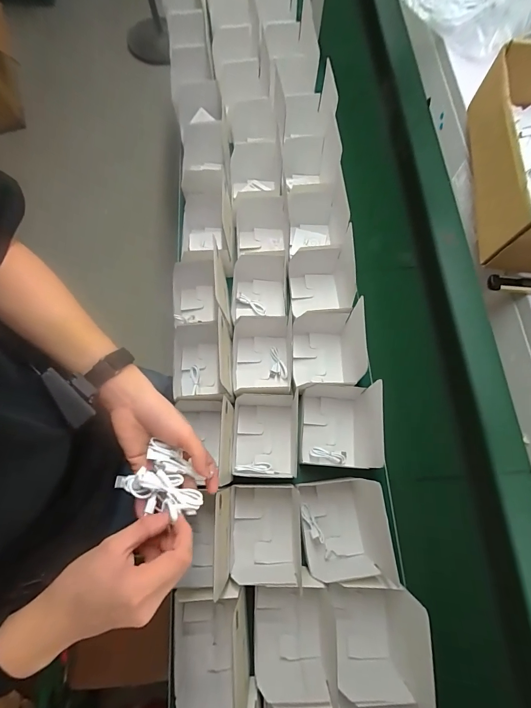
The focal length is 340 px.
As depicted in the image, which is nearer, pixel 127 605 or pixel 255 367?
pixel 127 605

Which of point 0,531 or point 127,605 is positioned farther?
point 0,531

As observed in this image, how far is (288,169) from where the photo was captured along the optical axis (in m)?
0.93

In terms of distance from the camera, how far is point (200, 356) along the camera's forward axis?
76.3 cm

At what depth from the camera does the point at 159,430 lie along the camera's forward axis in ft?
1.35

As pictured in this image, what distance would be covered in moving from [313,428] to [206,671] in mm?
461

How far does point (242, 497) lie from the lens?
660 mm

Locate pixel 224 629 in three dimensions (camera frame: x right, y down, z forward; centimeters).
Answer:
(-7.4, 49.1, 60.7)

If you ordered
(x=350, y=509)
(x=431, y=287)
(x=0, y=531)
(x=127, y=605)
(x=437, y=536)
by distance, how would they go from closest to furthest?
1. (x=127, y=605)
2. (x=0, y=531)
3. (x=350, y=509)
4. (x=437, y=536)
5. (x=431, y=287)

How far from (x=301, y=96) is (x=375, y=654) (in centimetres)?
122.6

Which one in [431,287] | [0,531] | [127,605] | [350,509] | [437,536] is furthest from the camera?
[431,287]

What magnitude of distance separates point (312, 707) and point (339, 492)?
0.31 m

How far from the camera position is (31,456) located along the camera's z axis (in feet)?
1.06

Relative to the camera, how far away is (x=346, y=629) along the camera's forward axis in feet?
1.98

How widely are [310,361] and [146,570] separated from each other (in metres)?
0.53

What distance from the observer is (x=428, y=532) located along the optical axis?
741mm

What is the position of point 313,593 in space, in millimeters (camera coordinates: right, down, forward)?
(87, 438, 621)

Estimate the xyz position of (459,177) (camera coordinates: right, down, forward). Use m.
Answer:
(0.236, -0.215, 0.414)

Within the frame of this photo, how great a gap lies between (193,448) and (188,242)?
0.65m

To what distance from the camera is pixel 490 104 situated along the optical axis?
0.32 metres

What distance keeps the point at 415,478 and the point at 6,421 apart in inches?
29.22

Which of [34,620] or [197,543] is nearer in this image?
[34,620]

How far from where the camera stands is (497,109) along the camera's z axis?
310 millimetres
